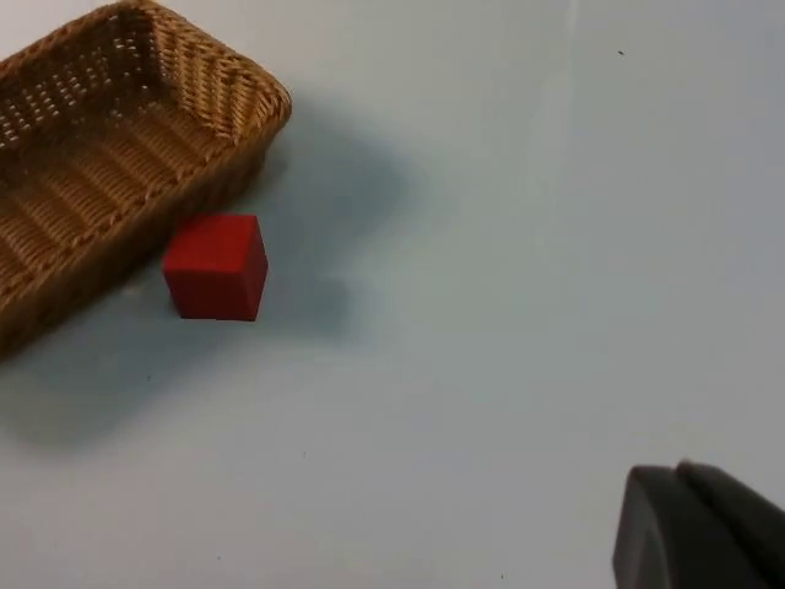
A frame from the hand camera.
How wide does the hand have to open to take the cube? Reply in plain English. Just about 2.7 inches.
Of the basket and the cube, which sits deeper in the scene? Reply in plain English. I think the basket.
